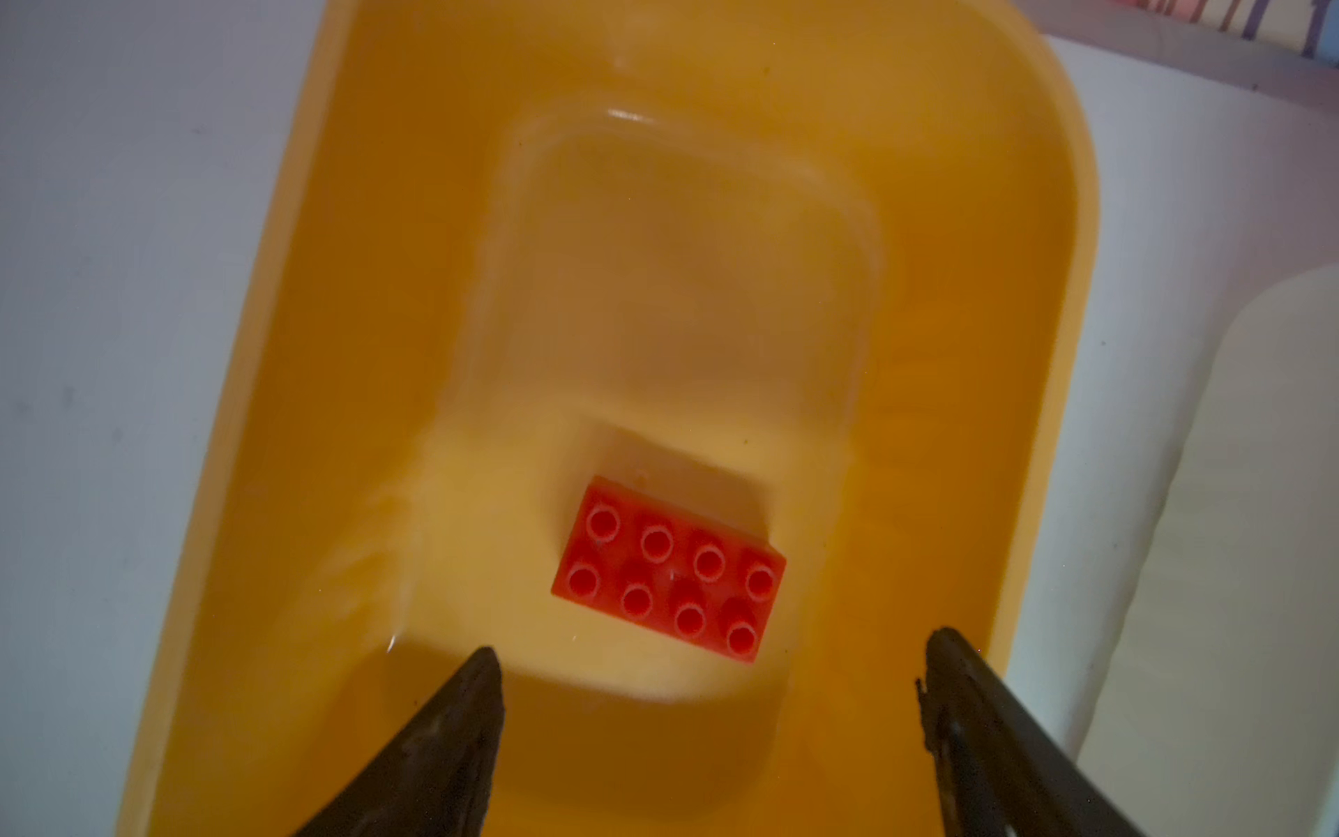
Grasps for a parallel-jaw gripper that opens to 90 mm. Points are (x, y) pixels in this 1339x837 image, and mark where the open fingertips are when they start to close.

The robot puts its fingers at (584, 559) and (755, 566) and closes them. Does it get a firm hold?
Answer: No

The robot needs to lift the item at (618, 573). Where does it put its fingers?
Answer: [[640, 649], [700, 476]]

